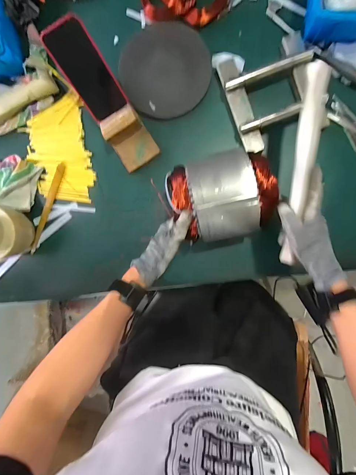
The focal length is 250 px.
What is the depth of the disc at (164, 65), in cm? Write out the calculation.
Edge pixels: (164, 22), (164, 120)
Actual size ≈ 20.8 cm
Size in pixels = 120 - 22 = 98 px
Distance from the camera = focal length * actual size / size in pixels = 250 * 20.8 / 98 = 53.1 cm
